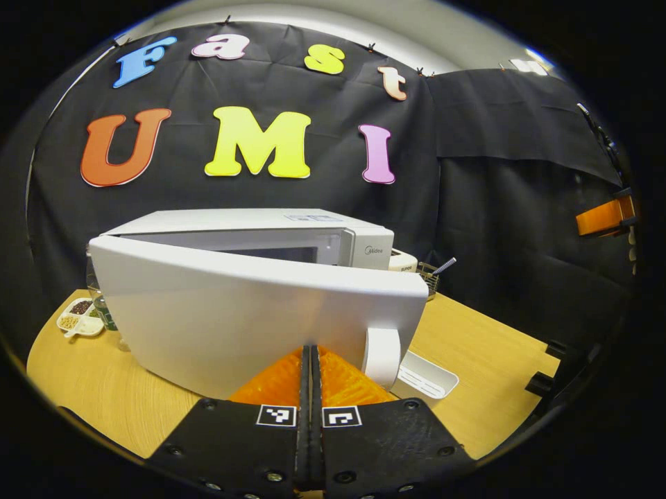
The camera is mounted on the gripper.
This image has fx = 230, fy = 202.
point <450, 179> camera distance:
91 centimetres
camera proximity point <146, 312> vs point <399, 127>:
point <146, 312>
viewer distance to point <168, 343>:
14 centimetres
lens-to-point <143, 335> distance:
13 centimetres
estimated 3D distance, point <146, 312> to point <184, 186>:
53 centimetres
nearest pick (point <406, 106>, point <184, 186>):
point <184, 186>
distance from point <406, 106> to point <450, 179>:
45 centimetres
